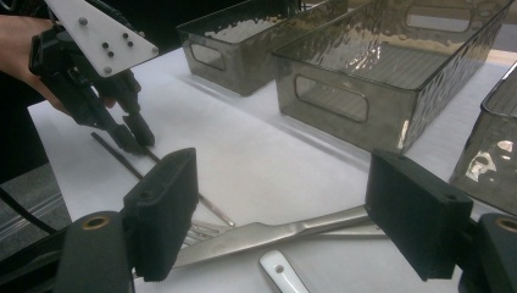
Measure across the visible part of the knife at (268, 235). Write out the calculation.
Actual span ≈ 1.4 cm
Edge pixels: (266, 224), (271, 243)
Span in pixels = √((271 − 266)² + (243 − 224)²) = 20 px
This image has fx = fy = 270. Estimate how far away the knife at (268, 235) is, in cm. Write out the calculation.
Distance = focal length × actual span ÷ span in pixels = 270 × 1.4 ÷ 20 = 18.9 cm
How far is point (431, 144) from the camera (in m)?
0.257
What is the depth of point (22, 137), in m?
1.177
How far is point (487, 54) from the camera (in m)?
0.337
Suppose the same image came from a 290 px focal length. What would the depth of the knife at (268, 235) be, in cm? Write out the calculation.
Distance = focal length × actual span ÷ span in pixels = 290 × 1.4 ÷ 20 = 20.3 cm
